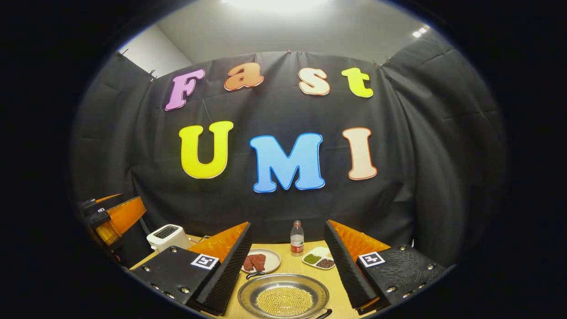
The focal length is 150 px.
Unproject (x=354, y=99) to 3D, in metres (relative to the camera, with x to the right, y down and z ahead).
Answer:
(0.423, -0.412, 0.730)

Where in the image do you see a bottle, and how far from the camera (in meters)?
(297, 238), 0.558 meters

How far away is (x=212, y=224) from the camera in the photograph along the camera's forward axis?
2.230ft

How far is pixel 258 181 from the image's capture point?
2.339ft

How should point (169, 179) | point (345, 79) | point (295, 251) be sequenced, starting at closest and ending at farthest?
point (295, 251) → point (169, 179) → point (345, 79)

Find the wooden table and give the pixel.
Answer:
[340, 305]

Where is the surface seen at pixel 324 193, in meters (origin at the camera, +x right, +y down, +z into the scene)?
(0.210, 0.195, 0.705)

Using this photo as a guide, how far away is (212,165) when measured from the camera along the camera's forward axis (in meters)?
0.682

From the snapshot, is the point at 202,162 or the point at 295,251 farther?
the point at 202,162

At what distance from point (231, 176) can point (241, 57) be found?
872mm

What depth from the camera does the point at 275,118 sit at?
72.8 cm

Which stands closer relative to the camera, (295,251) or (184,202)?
(295,251)

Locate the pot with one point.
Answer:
(283, 297)

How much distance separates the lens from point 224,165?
0.696 meters

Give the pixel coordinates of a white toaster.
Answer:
(168, 237)

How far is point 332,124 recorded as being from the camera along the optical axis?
0.723 m

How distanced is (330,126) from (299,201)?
0.465 meters

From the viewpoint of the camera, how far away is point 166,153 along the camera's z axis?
66.8 cm

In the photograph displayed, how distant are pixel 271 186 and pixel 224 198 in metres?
0.267

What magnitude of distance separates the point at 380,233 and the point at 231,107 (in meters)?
1.235

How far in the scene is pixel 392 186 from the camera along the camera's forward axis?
66.5cm
